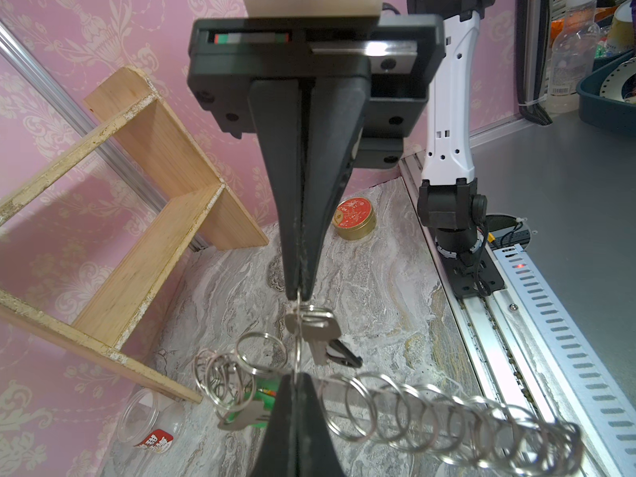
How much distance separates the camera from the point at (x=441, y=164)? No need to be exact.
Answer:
The point at (x=441, y=164) is at a depth of 0.39 meters.
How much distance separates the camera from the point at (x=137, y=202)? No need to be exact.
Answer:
The point at (x=137, y=202) is at a depth of 0.78 meters.
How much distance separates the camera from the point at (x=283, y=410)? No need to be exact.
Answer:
The point at (x=283, y=410) is at a depth of 0.07 meters.
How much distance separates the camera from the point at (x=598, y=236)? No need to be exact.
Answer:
The point at (x=598, y=236) is at a depth of 0.43 meters.
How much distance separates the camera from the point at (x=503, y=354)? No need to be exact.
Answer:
The point at (x=503, y=354) is at a depth of 0.38 meters.
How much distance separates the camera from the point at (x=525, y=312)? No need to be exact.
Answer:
The point at (x=525, y=312) is at a depth of 0.40 meters.
